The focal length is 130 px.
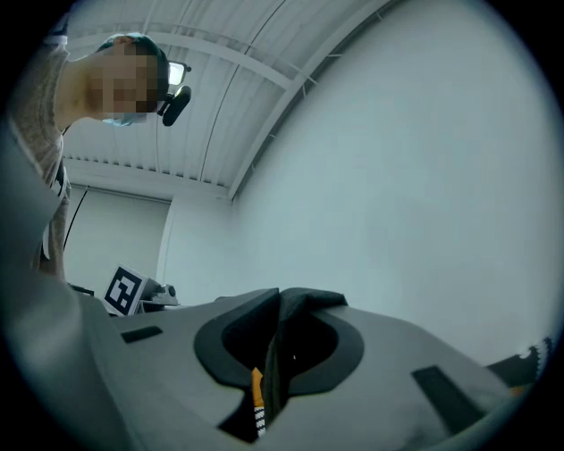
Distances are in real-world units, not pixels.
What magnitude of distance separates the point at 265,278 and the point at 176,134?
1952mm

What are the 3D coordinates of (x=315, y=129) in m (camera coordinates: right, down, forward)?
(0.251, -0.713, 0.855)

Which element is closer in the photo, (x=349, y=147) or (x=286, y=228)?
(x=349, y=147)

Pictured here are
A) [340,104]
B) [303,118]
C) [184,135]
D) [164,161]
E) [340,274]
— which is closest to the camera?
[340,274]

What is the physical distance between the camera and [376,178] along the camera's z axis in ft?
1.610

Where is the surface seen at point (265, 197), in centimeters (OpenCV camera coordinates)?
(-17.1, -27.9, 133.4)

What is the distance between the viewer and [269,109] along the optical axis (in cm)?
122.8

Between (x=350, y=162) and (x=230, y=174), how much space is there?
1.890 m

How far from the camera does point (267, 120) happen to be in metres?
1.180

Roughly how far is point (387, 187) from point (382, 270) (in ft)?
1.064

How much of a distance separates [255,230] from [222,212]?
981 mm

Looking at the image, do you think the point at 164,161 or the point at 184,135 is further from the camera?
the point at 164,161

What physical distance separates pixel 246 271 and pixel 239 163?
151.4 cm

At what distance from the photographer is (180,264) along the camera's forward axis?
1.428 meters

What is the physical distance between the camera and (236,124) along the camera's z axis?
4.339 ft

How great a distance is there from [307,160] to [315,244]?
1.927 feet

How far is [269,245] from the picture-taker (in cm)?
111.9

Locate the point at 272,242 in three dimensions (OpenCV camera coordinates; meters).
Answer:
(-0.080, 0.138, 1.090)

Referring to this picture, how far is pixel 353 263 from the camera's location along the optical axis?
53.7cm

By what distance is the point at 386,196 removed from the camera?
0.453 metres

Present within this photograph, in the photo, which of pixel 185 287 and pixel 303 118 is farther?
pixel 185 287

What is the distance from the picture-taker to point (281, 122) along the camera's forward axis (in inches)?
52.44

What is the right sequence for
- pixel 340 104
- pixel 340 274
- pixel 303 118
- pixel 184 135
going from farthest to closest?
pixel 184 135 > pixel 303 118 > pixel 340 104 > pixel 340 274
